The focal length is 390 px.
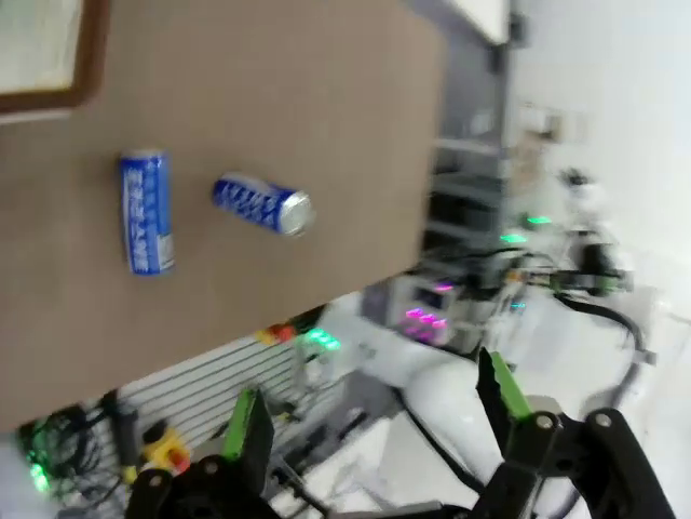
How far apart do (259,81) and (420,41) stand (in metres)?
0.446

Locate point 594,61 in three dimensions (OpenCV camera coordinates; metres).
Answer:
(2.396, -1.979, 2.880)

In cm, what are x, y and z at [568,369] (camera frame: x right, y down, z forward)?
(188.2, 87.8, 288.0)

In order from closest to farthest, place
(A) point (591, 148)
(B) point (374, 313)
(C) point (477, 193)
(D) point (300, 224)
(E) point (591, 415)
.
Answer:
(E) point (591, 415) < (D) point (300, 224) < (C) point (477, 193) < (B) point (374, 313) < (A) point (591, 148)

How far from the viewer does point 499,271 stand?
2.315 m

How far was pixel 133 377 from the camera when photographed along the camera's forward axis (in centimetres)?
45.1

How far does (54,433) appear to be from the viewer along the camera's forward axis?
1.494ft

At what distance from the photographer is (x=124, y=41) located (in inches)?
12.32

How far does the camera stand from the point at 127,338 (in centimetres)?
43.0

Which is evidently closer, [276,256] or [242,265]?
[242,265]

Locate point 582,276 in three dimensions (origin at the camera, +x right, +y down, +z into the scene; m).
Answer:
(0.402, 0.018, 0.585)

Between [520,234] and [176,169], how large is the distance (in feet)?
7.691

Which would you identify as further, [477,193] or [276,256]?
[477,193]

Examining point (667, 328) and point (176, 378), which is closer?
point (176, 378)

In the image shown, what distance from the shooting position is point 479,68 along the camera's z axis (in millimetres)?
3071

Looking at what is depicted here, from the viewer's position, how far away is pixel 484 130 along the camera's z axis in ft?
11.411

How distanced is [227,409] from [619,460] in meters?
0.855

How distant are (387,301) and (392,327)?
0.305m

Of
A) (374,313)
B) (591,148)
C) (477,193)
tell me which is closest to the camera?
(477,193)

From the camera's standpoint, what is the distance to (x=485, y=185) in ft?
8.484

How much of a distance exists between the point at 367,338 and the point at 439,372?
0.655ft

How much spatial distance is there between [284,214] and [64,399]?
357 mm

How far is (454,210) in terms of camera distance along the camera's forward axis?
8.989 ft
